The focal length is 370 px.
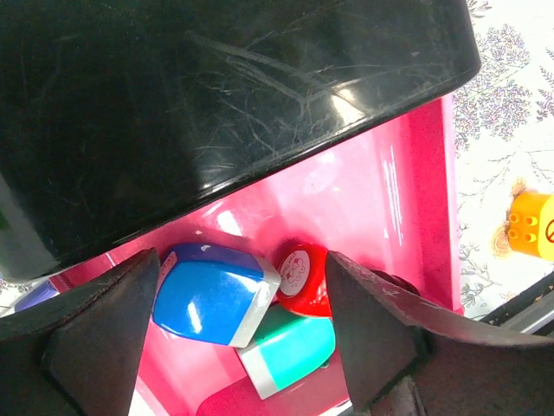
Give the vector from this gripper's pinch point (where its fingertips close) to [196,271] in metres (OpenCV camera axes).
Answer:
(-0.020, 0.007, 0.011)

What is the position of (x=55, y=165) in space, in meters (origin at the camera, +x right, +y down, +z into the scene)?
(-0.062, -0.012, 0.099)

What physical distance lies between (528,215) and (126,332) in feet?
1.283

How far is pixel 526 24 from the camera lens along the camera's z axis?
36.5 cm

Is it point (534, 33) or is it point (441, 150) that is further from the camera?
point (534, 33)

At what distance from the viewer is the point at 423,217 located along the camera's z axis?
0.669 ft

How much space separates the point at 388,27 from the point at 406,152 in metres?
0.080

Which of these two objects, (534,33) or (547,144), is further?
(547,144)

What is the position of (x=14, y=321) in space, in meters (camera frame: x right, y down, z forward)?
(-0.055, 0.024, 0.072)

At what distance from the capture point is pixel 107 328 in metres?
0.092

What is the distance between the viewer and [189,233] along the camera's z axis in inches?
6.64

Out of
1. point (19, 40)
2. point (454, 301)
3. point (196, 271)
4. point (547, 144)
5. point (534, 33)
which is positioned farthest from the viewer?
point (547, 144)

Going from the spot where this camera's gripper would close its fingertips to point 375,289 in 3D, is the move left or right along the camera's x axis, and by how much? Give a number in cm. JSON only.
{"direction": "right", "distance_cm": 4.1}

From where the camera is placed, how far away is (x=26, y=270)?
10.5cm

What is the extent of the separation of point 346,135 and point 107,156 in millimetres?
74

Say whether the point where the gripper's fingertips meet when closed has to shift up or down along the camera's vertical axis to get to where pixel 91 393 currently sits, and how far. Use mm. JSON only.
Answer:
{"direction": "down", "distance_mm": 23}

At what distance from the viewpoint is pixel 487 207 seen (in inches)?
15.03

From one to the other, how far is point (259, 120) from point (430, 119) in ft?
0.302

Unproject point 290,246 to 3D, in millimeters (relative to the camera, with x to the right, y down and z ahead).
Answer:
(6, 19, 190)

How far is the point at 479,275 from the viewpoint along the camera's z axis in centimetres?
39.1

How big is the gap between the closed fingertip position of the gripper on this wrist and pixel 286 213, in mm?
44

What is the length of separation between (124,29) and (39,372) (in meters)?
0.086

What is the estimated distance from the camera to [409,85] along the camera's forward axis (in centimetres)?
12.7

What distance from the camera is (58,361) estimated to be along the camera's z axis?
0.067m

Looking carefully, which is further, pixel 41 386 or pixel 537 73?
pixel 537 73

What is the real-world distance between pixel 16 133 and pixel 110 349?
2.52 inches

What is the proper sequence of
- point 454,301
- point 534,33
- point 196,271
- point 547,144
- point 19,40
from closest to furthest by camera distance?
point 19,40 → point 196,271 → point 454,301 → point 534,33 → point 547,144
